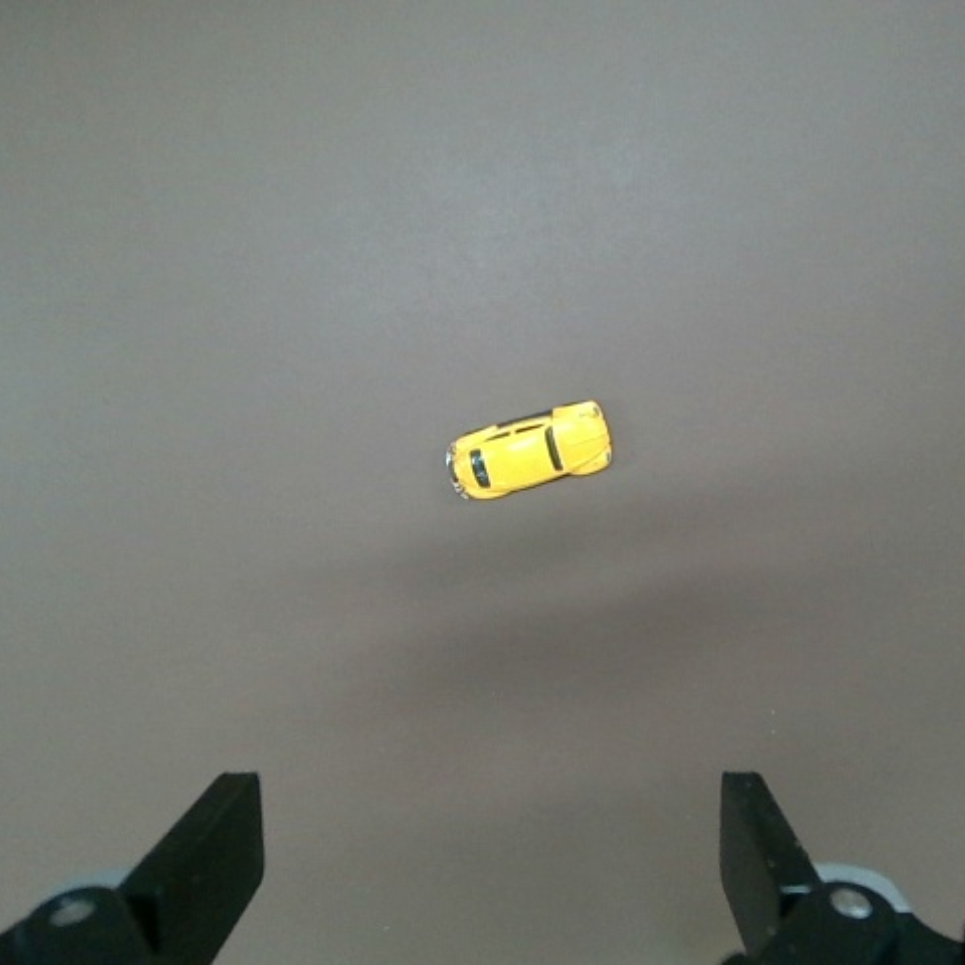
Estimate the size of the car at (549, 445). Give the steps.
Real size ≈ 11.0 cm
Edge pixels: (448, 472), (608, 431)
Size in pixels = √((608 - 448)² + (472 - 431)²) = 165 px
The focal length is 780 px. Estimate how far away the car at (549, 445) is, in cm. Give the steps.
Distance = focal length · real size / size in pixels = 780 · 11.0 / 165 = 52.0 cm
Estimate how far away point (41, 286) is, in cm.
51.0
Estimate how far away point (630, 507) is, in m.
0.54
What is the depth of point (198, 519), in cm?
54.1
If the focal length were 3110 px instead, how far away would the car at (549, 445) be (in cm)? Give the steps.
Distance = focal length · real size / size in pixels = 3110 · 11.0 / 165 = 207.3 cm
